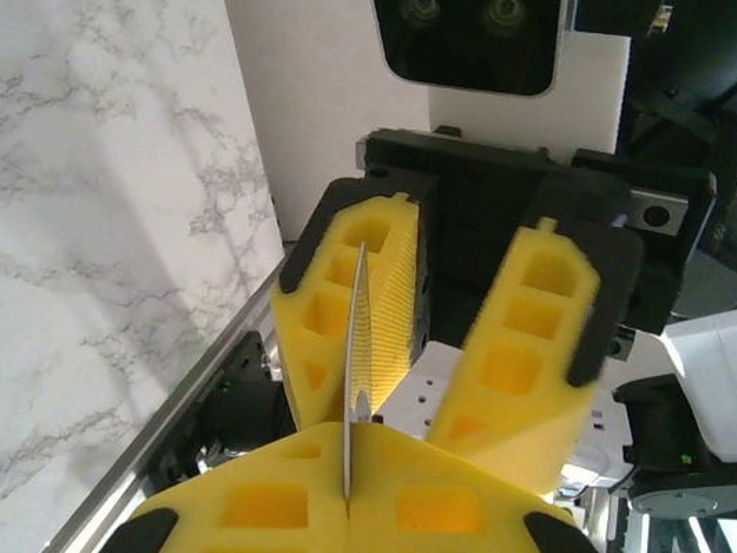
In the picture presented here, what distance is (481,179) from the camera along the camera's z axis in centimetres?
14.4

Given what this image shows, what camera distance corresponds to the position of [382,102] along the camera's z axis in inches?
25.56

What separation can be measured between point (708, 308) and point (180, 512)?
0.762ft

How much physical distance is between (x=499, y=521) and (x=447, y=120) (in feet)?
0.397

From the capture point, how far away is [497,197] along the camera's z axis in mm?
145

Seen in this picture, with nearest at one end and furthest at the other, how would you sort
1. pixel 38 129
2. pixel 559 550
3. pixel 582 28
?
pixel 559 550 → pixel 582 28 → pixel 38 129

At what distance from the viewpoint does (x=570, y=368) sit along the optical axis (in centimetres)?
10.4

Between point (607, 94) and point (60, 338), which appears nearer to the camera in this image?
point (607, 94)

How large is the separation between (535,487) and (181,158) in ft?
1.379

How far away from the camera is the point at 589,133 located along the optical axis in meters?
0.141

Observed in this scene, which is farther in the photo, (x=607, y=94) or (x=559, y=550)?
(x=607, y=94)

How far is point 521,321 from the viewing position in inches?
4.50

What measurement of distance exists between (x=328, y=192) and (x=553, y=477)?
3.30 inches

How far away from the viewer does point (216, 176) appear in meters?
0.509

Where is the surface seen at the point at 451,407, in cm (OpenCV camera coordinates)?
(1.6, 2.5, 10.3)

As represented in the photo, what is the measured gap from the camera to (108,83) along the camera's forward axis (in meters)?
0.370

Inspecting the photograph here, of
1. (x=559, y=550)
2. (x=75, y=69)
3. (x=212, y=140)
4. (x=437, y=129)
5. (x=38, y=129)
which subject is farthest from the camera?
(x=212, y=140)

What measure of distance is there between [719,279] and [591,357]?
143 mm

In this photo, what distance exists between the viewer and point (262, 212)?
1.986 feet

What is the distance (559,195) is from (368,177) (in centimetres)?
5.0

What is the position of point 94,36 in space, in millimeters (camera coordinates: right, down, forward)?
(-186, -163, 359)

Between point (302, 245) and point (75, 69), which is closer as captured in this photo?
point (302, 245)

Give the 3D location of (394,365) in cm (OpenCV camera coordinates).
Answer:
(0.7, 2.4, 14.9)
